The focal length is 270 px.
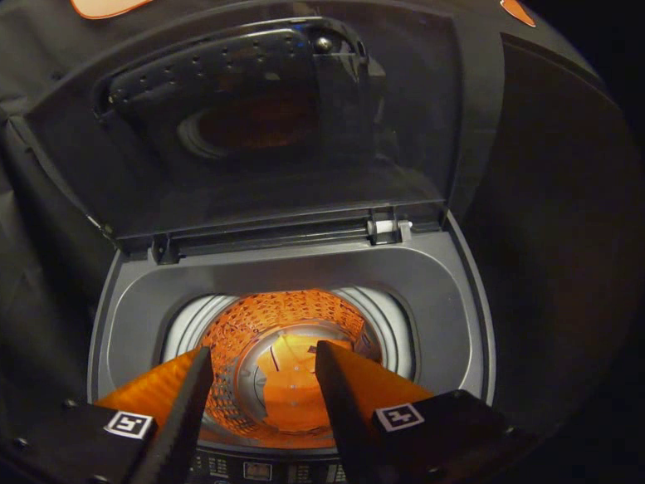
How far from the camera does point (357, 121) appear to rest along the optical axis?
0.178 metres

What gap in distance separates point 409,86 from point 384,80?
0.019 m

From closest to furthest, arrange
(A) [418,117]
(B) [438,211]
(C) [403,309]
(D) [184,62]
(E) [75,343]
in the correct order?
(D) [184,62] < (A) [418,117] < (B) [438,211] < (C) [403,309] < (E) [75,343]

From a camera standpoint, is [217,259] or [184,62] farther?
[217,259]

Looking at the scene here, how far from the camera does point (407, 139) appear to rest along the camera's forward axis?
0.191 metres

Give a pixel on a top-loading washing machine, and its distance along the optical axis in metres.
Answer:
(137,299), 0.241 metres

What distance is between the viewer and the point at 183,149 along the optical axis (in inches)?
7.00

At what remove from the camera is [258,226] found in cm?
25.3

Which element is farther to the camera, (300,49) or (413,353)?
(413,353)

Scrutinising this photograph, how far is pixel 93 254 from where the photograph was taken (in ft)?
1.821

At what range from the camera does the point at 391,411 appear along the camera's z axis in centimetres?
6.8

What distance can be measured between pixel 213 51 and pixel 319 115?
3.50 inches

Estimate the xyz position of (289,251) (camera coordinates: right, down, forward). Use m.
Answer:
(-0.031, 0.010, 0.257)

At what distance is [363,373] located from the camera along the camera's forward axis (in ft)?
0.355

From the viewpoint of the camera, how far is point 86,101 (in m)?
0.120

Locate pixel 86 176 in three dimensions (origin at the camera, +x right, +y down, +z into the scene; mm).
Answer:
(-211, -73, 173)

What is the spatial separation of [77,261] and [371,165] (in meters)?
0.756

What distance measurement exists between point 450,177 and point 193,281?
28.6 cm

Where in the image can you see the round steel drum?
[286, 320]
